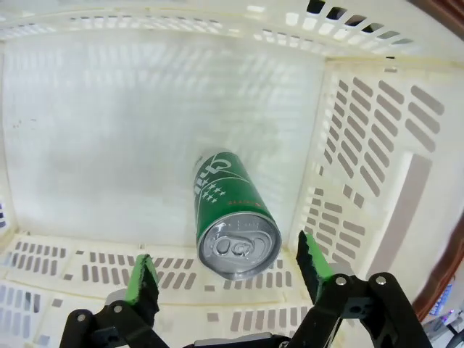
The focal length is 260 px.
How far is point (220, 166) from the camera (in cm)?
20.9
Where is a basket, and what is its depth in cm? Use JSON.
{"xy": [334, 97], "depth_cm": 23.7}
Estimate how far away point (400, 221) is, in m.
0.15
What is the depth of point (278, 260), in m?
0.30
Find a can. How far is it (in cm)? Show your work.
Pixel: (239, 239)
Opposite edges: (196, 230), (261, 198)
Size in the image = √((261 − 196)² + (230 − 198)²) = 72 px
Real size ≈ 4.7 cm
Distance from the camera = focal length × real size ÷ size in the image = 260 × 4.7 ÷ 72 = 17.0 cm
